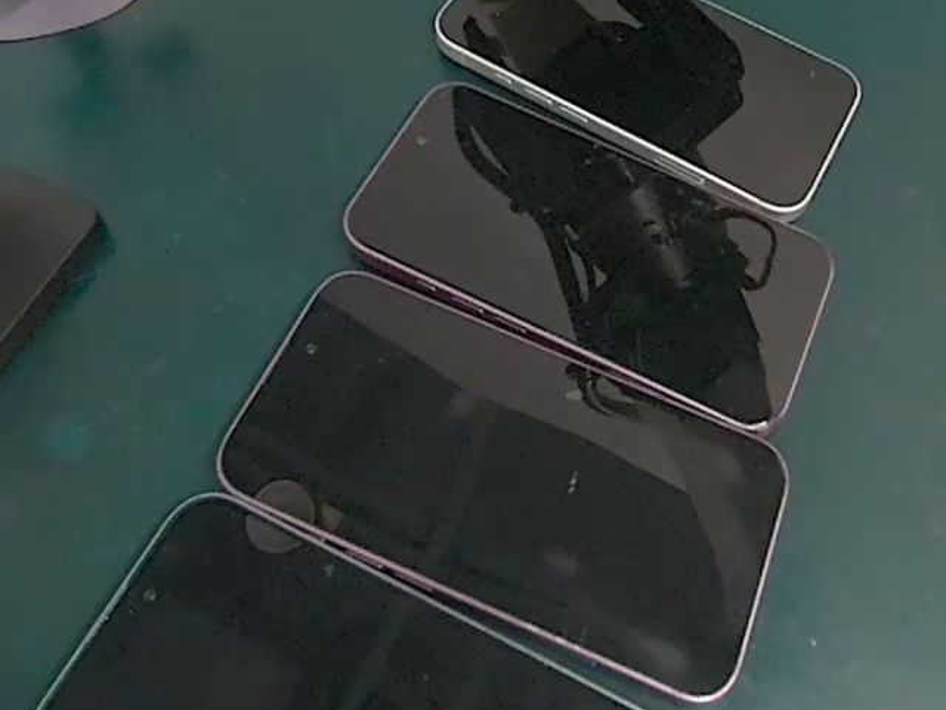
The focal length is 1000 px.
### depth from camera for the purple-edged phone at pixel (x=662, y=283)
0.314 metres

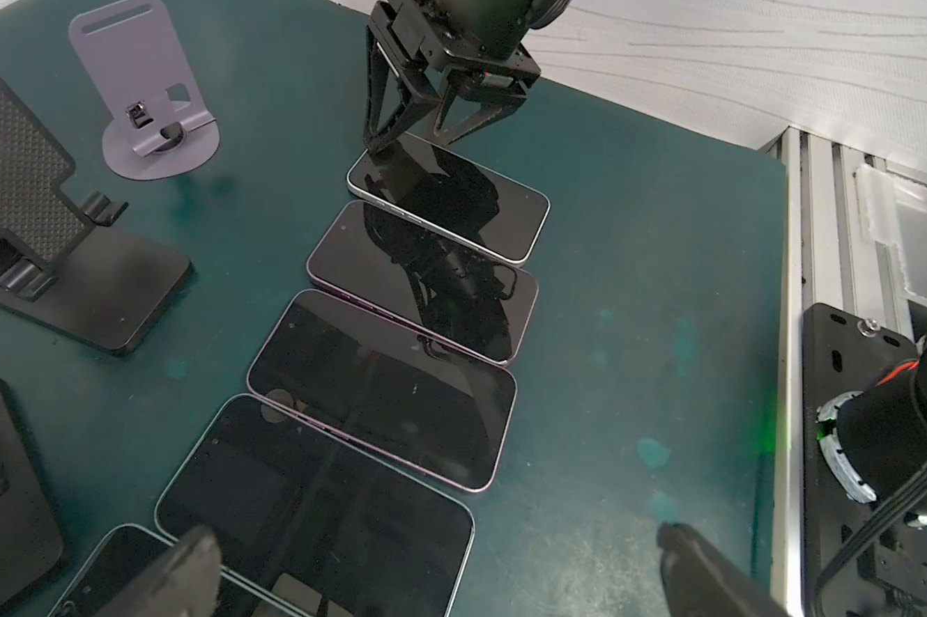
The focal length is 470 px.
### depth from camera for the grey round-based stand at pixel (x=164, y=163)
0.351 metres

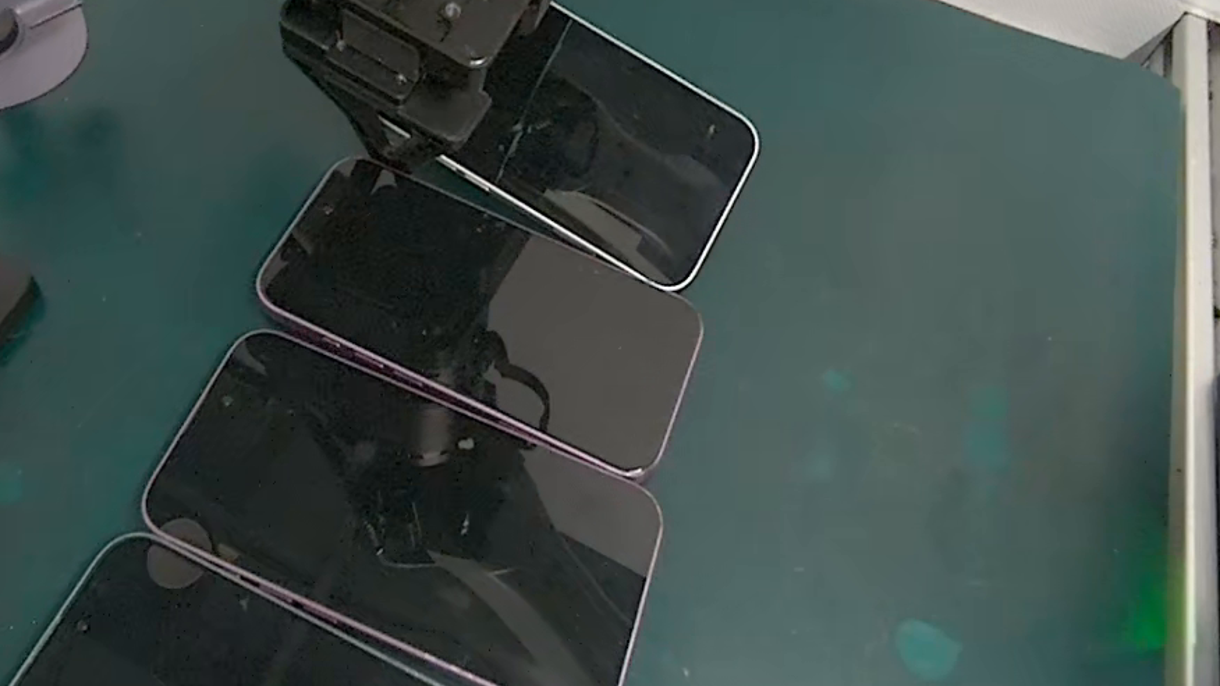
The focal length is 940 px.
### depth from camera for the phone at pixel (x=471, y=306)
0.329 metres

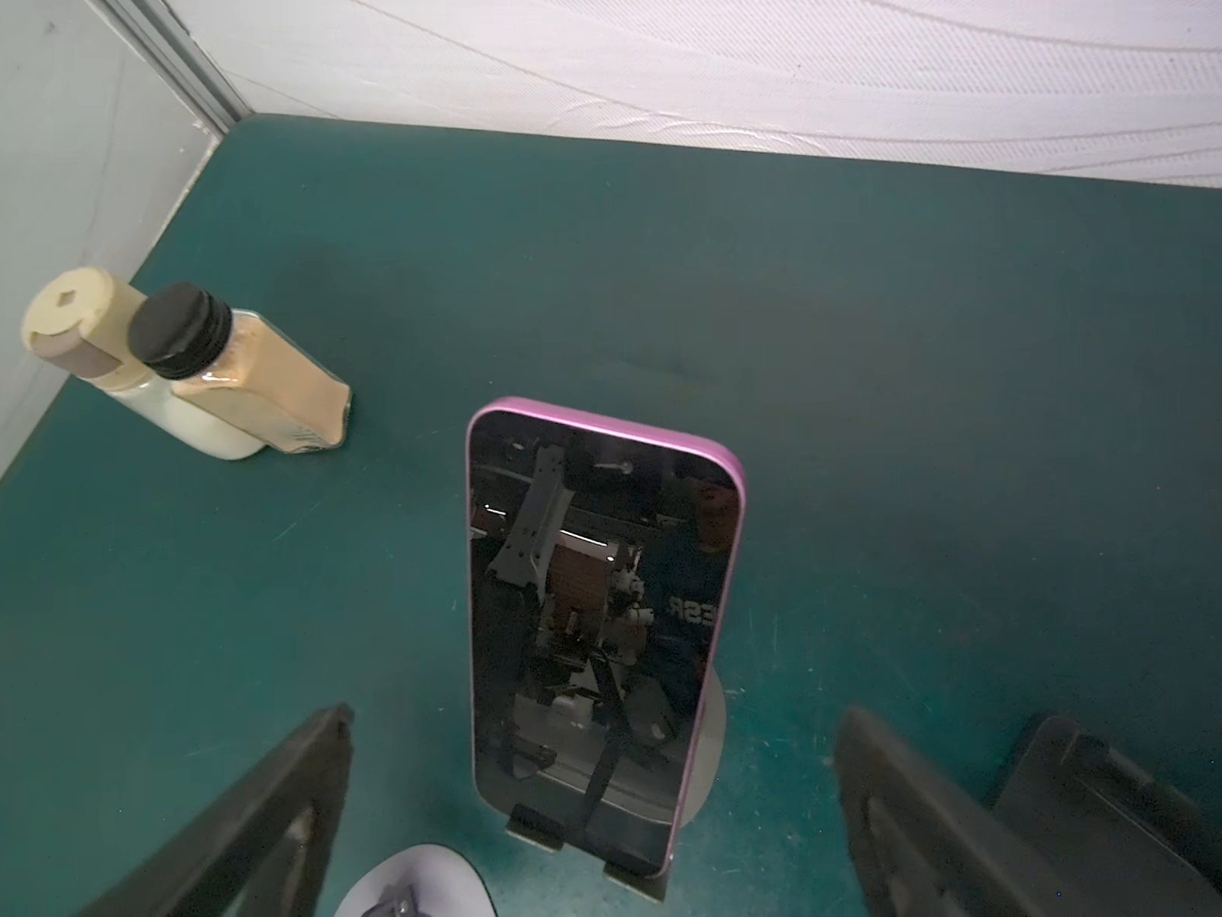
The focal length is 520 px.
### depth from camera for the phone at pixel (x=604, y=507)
0.127 metres

